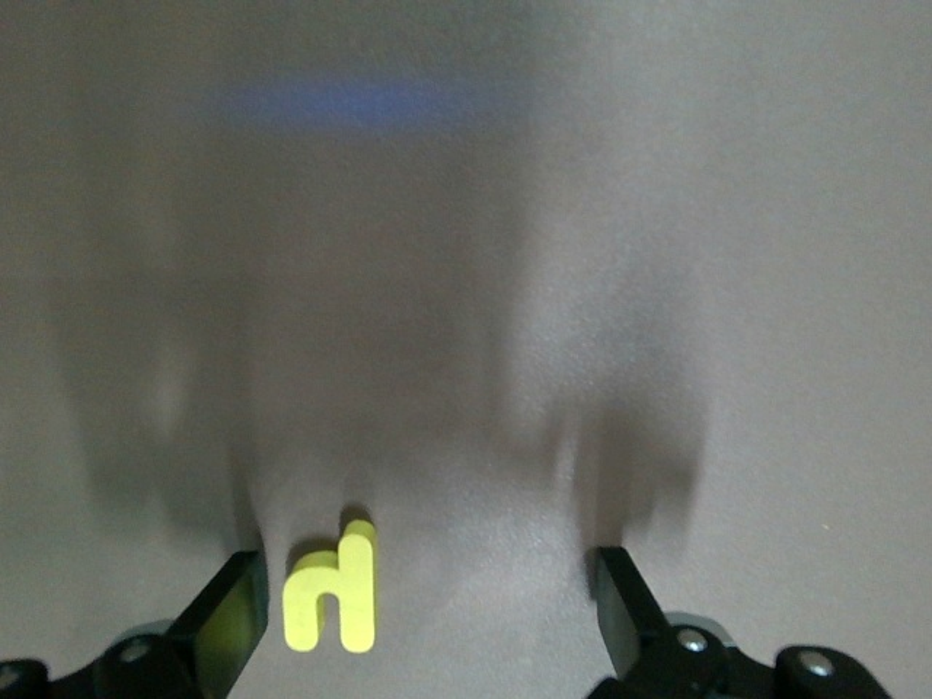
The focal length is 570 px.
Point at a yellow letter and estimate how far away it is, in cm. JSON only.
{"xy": [344, 574], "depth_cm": 13.8}
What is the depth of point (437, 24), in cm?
12.0
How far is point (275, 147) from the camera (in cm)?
12.5
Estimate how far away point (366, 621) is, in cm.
14.1
